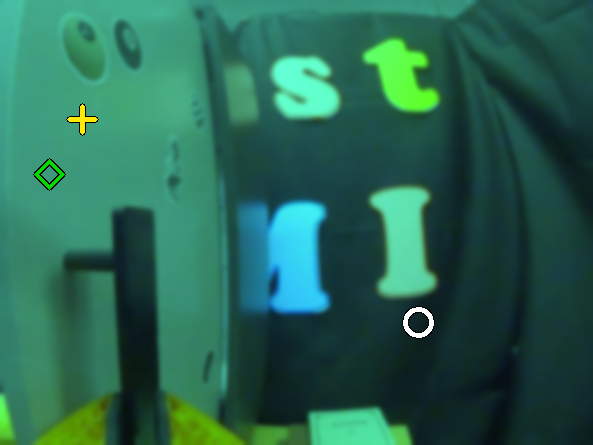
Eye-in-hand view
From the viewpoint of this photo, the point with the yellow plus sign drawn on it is 12.5 cm away.
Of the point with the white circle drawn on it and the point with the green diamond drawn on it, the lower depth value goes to the point with the green diamond drawn on it.
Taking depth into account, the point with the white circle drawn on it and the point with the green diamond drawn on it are 89.3 cm apart.
